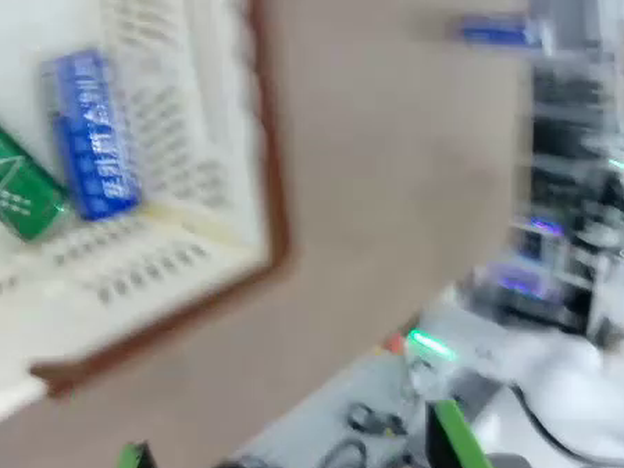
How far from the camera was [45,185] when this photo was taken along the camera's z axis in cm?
32.7

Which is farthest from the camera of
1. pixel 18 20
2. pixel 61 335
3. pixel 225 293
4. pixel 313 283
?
pixel 313 283

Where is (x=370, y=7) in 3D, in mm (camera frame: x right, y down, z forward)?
(81, -293, 608)

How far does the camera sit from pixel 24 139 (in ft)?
1.113

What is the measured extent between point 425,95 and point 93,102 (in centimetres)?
55.1

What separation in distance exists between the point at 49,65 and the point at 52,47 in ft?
0.049

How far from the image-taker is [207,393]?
56.7cm

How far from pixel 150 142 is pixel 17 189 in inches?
4.02

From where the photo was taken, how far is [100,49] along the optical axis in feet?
1.163

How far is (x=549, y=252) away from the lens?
251.2cm

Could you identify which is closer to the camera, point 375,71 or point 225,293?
point 225,293

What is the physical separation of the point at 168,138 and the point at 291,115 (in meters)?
0.253

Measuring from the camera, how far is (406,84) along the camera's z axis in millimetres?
711

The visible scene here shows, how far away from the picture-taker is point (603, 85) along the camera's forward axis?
258.5 centimetres

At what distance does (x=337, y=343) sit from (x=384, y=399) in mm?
421

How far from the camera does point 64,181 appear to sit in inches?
14.34

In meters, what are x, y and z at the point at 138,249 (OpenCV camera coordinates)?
(-0.114, 0.009, 0.319)

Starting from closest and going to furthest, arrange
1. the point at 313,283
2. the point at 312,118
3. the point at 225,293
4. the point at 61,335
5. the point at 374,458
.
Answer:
the point at 61,335, the point at 225,293, the point at 312,118, the point at 313,283, the point at 374,458

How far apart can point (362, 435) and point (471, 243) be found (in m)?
0.490

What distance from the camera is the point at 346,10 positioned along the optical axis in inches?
22.71

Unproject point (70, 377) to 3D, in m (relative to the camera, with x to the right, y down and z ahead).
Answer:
(-0.114, 0.067, 0.212)

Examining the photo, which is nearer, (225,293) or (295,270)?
(225,293)
